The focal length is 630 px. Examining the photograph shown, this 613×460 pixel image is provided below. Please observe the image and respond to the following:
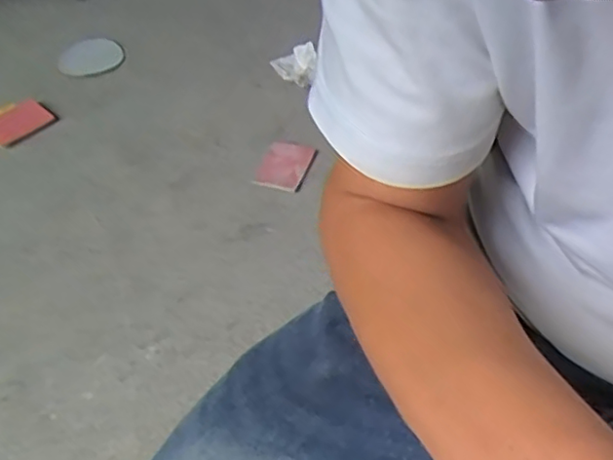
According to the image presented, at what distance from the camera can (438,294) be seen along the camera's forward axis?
28.3 centimetres

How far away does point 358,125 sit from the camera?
310 millimetres

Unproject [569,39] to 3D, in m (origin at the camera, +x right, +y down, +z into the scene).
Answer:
(0.098, -0.071, 0.229)

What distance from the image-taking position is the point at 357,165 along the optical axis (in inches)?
12.56

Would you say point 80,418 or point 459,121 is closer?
point 459,121

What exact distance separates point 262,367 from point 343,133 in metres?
0.192

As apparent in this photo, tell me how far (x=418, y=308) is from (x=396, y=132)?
83 mm

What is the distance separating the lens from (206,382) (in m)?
0.739

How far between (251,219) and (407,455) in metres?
0.613

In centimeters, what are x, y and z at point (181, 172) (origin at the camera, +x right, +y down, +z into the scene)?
(-20.5, -9.6, 104.5)

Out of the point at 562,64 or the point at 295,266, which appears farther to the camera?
the point at 295,266

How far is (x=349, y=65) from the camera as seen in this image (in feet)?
0.989

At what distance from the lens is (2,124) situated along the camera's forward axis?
1.092 m

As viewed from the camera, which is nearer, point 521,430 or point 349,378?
point 521,430

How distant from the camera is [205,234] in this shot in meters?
0.924

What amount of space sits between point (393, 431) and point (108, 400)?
458 millimetres

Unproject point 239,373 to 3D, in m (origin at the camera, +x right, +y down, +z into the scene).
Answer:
(-0.048, 0.103, 0.451)

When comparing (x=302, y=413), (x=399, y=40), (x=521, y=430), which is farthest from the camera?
(x=302, y=413)

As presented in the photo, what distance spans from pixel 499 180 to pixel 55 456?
22.29 inches

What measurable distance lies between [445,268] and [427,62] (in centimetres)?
9.5

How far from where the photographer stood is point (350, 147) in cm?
32.0

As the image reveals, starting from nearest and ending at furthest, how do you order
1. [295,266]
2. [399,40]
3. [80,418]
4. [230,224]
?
[399,40], [80,418], [295,266], [230,224]

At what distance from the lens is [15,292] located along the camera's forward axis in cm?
83.2
